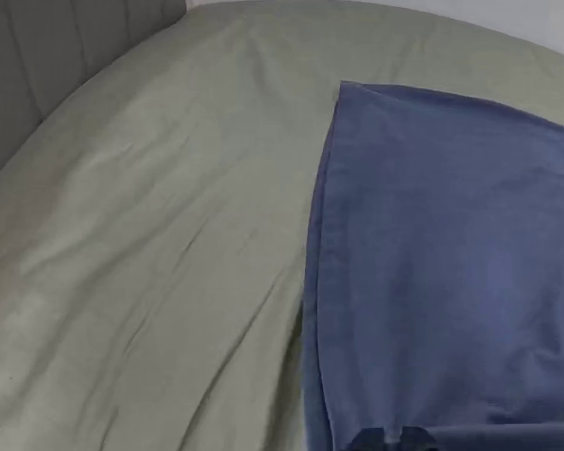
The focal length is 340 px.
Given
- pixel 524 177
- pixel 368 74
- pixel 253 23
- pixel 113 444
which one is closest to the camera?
pixel 113 444

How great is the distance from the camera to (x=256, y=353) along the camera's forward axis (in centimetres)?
20.5

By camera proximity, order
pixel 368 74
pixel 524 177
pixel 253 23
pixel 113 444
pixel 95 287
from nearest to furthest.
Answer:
1. pixel 113 444
2. pixel 95 287
3. pixel 524 177
4. pixel 368 74
5. pixel 253 23

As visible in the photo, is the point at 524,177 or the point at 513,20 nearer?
the point at 524,177

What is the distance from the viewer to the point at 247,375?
0.197m

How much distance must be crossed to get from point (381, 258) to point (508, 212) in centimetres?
14.2

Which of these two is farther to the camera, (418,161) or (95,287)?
(418,161)

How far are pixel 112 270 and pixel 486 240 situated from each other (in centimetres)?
31.2

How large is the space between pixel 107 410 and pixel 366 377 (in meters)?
0.174

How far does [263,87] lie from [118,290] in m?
0.320

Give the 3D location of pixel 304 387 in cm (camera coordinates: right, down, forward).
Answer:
(0.9, 9.5, 18.7)

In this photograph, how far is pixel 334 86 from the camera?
44.1cm

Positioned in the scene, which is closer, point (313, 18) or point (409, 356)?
point (409, 356)

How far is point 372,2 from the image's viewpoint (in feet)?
2.818

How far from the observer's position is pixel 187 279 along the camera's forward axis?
0.250 meters

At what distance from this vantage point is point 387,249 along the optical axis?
0.249 metres

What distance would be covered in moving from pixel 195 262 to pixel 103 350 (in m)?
0.095

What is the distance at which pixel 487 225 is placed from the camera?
25.9 centimetres

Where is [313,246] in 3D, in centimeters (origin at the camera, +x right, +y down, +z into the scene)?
(2.4, 1.6, 25.7)

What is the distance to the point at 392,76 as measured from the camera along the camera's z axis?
46.6cm

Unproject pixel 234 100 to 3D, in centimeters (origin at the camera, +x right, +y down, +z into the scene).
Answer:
(-6.7, -15.9, 43.0)

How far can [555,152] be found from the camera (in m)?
0.341

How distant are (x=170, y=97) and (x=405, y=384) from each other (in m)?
0.463
